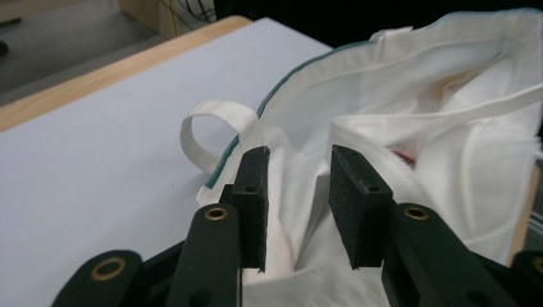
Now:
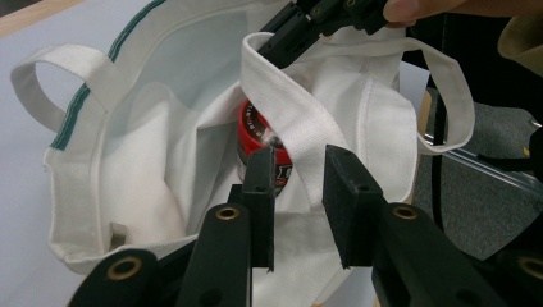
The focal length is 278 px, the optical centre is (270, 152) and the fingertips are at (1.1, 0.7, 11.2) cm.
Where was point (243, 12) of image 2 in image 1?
[360, 72]
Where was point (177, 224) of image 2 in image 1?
[287, 261]
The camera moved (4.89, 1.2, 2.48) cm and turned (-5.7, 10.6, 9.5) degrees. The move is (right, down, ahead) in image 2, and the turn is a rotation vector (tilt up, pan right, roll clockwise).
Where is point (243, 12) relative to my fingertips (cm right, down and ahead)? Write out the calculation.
Same point in image 1: (360, 72)
Lens distortion: small
With the camera's turn undone = (360, 72) rotated by (5.7, -10.6, -9.5) degrees = (292, 35)
Parallax in x = 292 - 243 = 49 px
Pixels from centre = 292 - 270 = 22 px
Depth = (focal length * move right - pixels from centre * move ahead) / parallax = (278 * 4.89 - 22 * 2.48) / 49 = (1359.42 - 54.56) / 49 = 1304.86 / 49 = 26.6 cm
Right of the camera ~ -2.5 cm
Down from the camera ~ -13.5 cm
From the fingertips = (right, down, depth) - fingertips = (-2.5, -13.5, 26.6) - (1.1, 0.7, 11.2) = (-3.6, -14.2, 15.4) cm
Between the fingers? no
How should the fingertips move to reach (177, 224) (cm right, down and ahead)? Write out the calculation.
Same point in image 1: (287, 261)
Lens distortion: small
With the camera's turn undone = (287, 261) rotated by (5.7, -10.6, -9.5) degrees = (251, 230)
Parallax in x = 251 - 177 = 74 px
Pixels from centre = 251 - 270 = -19 px
Depth = (focal length * move right - pixels from centre * move ahead) / parallax = (278 * 4.89 - (-19) * 2.48) / 74 = (1359.42 - (-47.12)) / 74 = 1406.54 / 74 = 19.0 cm
Right of the camera = (x - centre x) * depth / focal length = (177 - 270) * 19.0 / 278 = -6.4 cm
Down from the camera = (y - centre y) * depth / focal length = (224 - 152) * 19.0 / 278 = 4.9 cm
From the fingertips = (right, down, depth) - fingertips = (-6.4, 4.9, 19.0) - (1.1, 0.7, 11.2) = (-7.5, 4.2, 7.8) cm
Between the fingers? no
